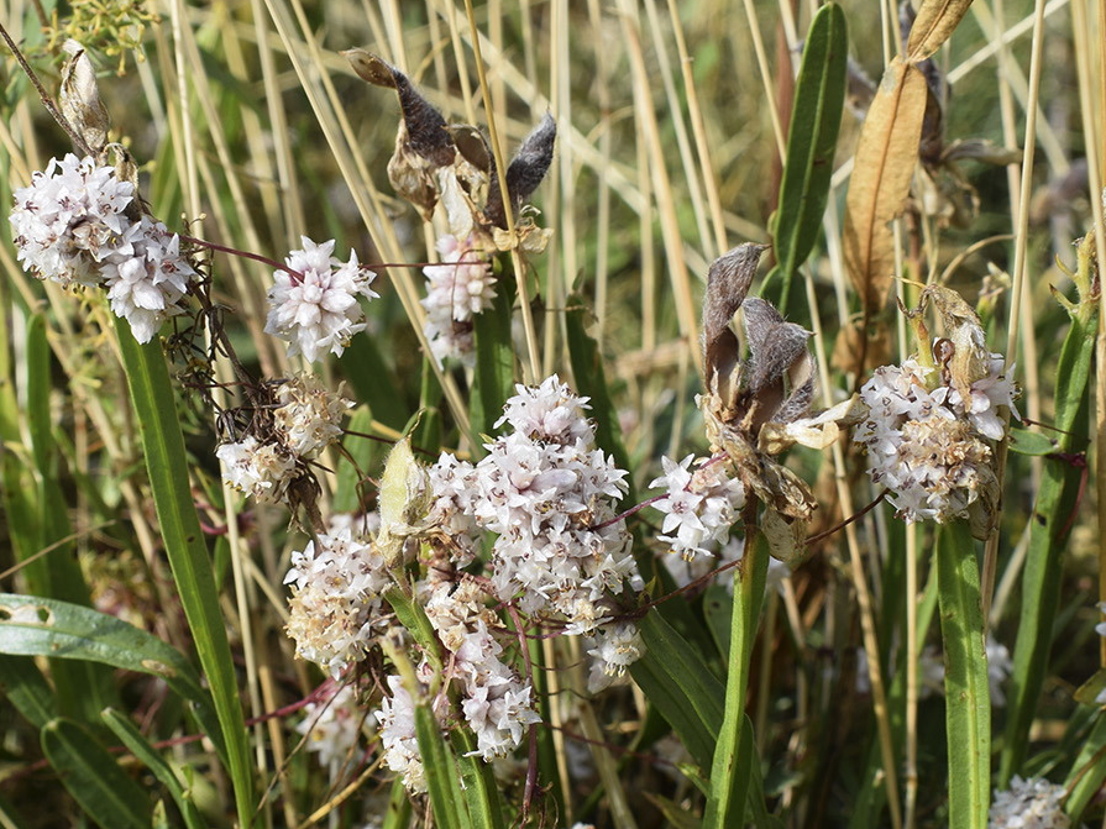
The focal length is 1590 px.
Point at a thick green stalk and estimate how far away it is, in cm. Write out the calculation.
Pixel: (1054, 518)
Endpoints: (1002, 782), (1085, 242)
Apparent size = √((1085 − 1002)² + (782 − 242)²) = 546 px
Real size ≈ 5.7 cm
Depth = focal length × real size ÷ apparent size = 1590 × 5.7 ÷ 546 = 16.6 cm
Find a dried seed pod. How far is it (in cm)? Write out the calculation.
Pixel: (763, 395)
Endpoints: (730, 250), (793, 551)
Apparent size = √((793 − 730)² + (551 − 250)²) = 308 px
Real size ≈ 2.5 cm
Depth = focal length × real size ÷ apparent size = 1590 × 2.5 ÷ 308 = 12.9 cm
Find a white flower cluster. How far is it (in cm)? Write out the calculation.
Pixel: (531, 556)
Endpoints: (508, 753), (553, 376)
Apparent size = √((553 − 508)² + (753 − 376)²) = 380 px
Real size ≈ 3.2 cm
Depth = focal length × real size ÷ apparent size = 1590 × 3.2 ÷ 380 = 13.4 cm
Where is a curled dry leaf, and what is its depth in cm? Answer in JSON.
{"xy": [897, 137], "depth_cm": 16.0}
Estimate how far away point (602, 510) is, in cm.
13.4
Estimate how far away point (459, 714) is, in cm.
13.8
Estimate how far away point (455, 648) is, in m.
0.135
